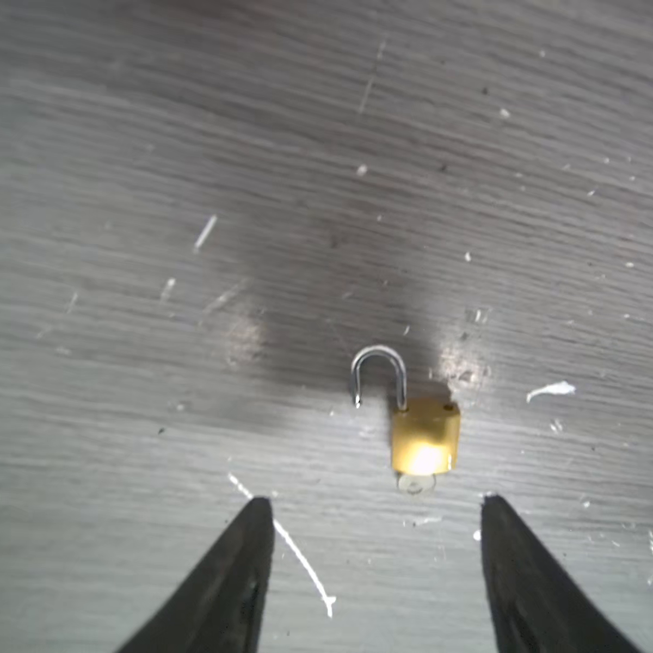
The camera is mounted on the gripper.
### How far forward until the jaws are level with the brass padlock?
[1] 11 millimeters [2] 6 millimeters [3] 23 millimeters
3

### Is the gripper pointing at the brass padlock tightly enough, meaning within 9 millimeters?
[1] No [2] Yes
1

